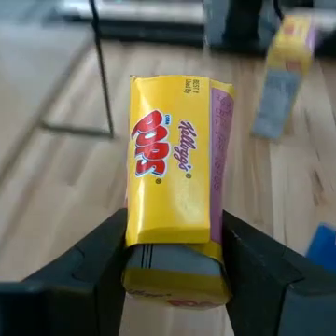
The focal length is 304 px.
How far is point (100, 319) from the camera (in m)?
0.06
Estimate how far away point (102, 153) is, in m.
0.39
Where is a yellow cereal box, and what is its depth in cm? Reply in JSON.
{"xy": [171, 173], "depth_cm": 9.0}
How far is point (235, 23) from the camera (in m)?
0.51
